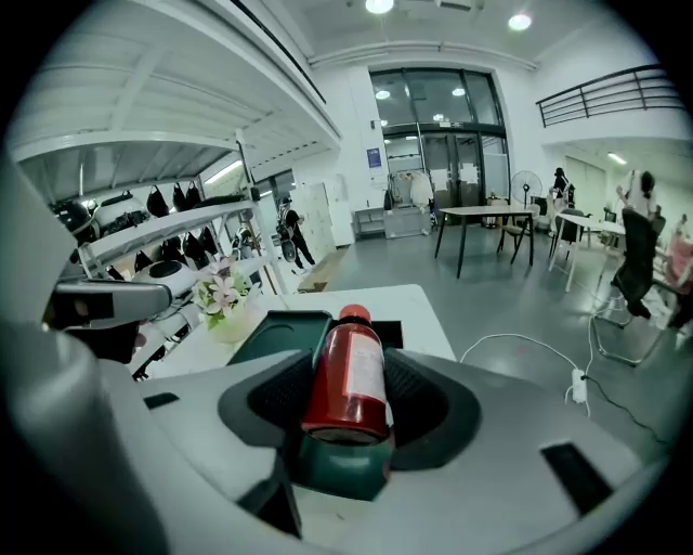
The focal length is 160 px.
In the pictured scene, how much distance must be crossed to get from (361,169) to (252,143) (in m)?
2.481

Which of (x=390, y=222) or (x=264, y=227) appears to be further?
(x=390, y=222)

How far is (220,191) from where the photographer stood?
368.8cm

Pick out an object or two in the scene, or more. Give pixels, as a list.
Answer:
- small bottle (347,379)

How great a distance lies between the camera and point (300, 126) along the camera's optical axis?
2067mm

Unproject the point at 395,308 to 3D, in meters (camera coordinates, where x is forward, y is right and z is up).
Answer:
(0.384, 0.114, -0.086)

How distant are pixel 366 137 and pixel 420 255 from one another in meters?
3.152

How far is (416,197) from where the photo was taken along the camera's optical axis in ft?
11.667

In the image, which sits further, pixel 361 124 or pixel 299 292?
pixel 361 124

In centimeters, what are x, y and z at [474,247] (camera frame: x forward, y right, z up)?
(240.1, 216.4, 43.1)

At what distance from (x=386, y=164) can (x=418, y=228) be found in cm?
172.2

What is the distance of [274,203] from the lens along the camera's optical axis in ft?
15.008

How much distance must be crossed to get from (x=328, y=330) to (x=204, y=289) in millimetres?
291

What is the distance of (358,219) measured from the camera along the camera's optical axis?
160.59 inches

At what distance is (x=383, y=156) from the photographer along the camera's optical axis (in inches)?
133.67

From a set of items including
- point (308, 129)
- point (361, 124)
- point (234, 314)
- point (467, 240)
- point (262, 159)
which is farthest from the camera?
point (262, 159)

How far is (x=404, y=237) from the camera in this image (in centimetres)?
366.8

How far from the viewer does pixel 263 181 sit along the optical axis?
437.4 cm
